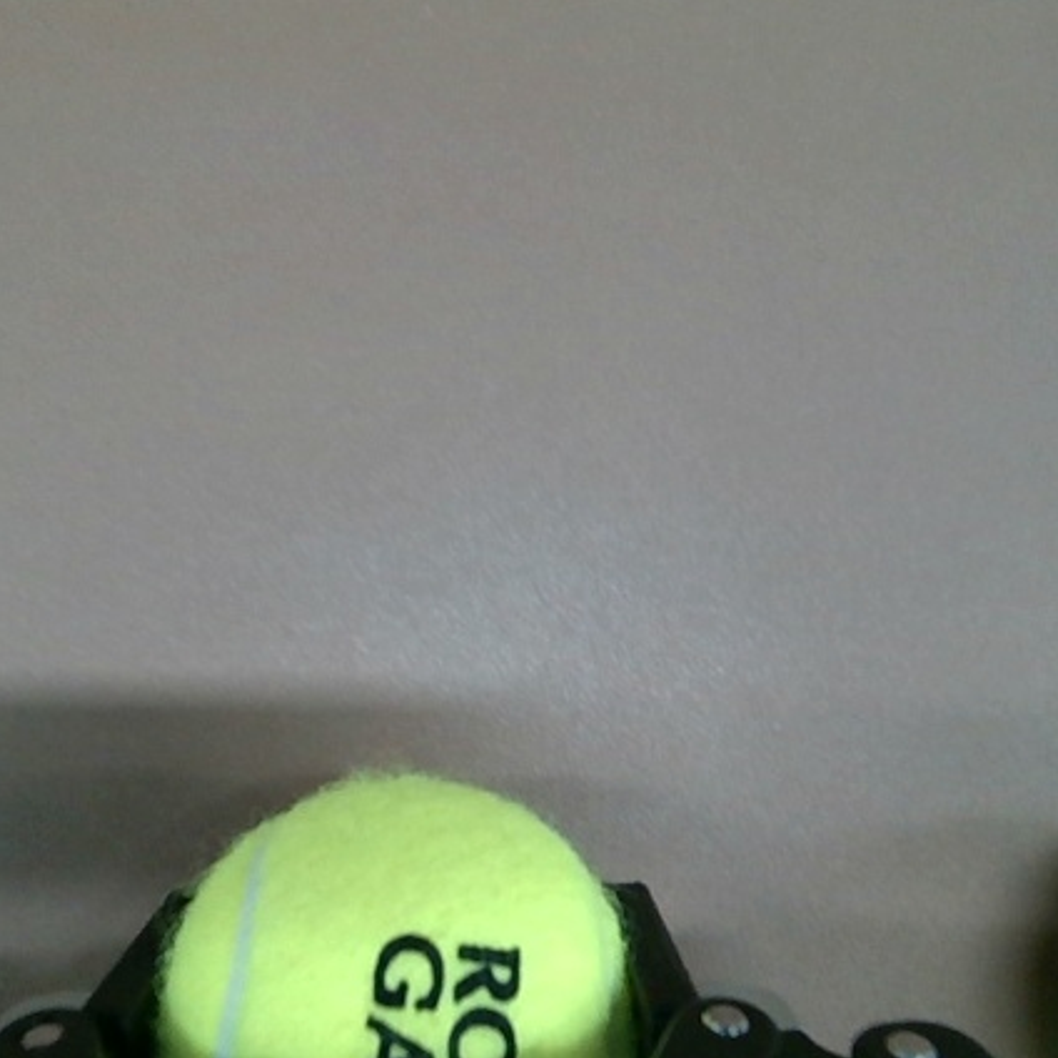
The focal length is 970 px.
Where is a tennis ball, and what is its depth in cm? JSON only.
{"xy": [395, 981], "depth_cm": 11.5}
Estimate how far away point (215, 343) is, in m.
0.177
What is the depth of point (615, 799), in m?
0.173
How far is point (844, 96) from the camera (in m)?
0.199
